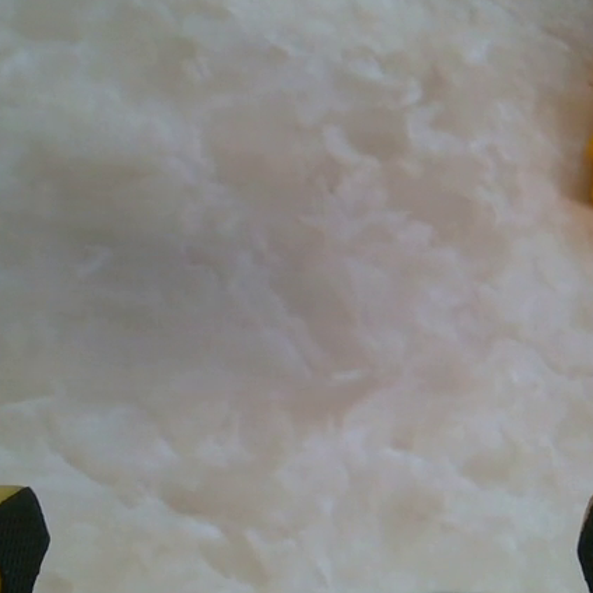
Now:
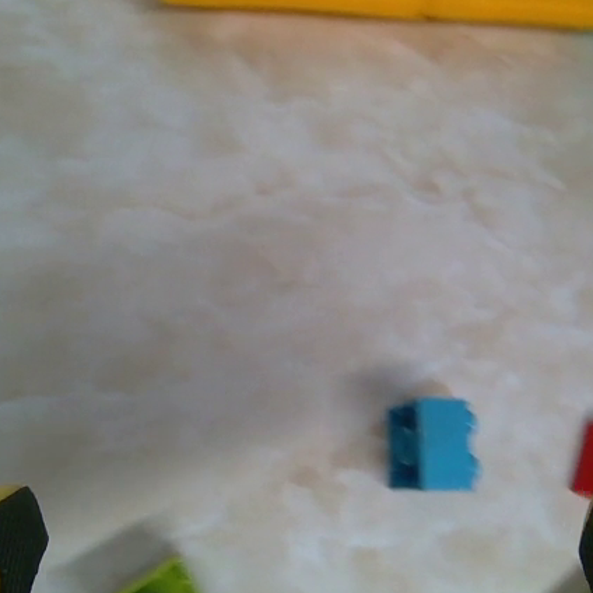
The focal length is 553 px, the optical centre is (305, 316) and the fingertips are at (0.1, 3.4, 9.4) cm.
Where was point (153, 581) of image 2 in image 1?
out of view
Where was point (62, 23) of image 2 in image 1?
[507, 180]
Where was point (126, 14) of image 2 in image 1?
[551, 193]
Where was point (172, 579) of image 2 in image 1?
out of view
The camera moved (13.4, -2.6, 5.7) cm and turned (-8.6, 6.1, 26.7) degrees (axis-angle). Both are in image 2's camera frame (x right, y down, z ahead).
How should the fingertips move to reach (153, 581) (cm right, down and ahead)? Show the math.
Match in image 1: out of view, so can't triangulate
Depth ≈ 17.1 cm
Right of the camera = (x - centre x) · depth / focal length = (153 - 305) · 17.1 / 553 = -4.7 cm
Down from the camera = (y - centre y) · depth / focal length = (581 - 316) · 17.1 / 553 = 8.2 cm
From the fingertips = (right, down, depth) - fingertips = (-4.7, 8.2, 17.1) - (0.1, 3.4, 9.4) = (-4.8, 4.8, 7.7) cm
Between the fingers? no
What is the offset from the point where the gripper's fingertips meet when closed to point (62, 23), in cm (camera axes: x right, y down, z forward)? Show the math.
Match in image 1: (507, 180)
Lens distortion: small
Without the rotation = (507, 180) rotated by (8.6, -6.1, -26.7) degrees = (351, 28)
Disparity in x = 351 - 62 = 289 px
Pixels from centre = 351 - 305 = 46 px
Depth = (focal length · move right - pixels from centre · move ahead) / disparity = (553 · 13.4 - 46 · 5.7) / 289 = (7410.2 - 262.2) / 289 = 7148 / 289 = 24.7 cm
Right of the camera ≈ -11.0 cm
Down from the camera ≈ -13.3 cm
From the fingertips = (right, down, depth) - fingertips = (-11.0, -13.3, 24.7) - (0.1, 3.4, 9.4) = (-11.1, -16.7, 15.3) cm
Between the fingers? no
